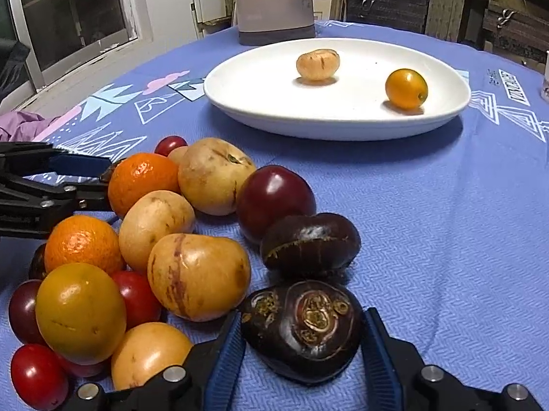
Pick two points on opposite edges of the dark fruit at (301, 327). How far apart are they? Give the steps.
True span ≈ 4.0 cm
Opposite edges: (300, 281), (304, 384)
Span in the image = √((304 - 300)² + (384 - 281)²) = 103 px
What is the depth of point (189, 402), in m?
0.07
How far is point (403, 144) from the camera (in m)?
0.22
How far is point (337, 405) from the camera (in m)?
0.10
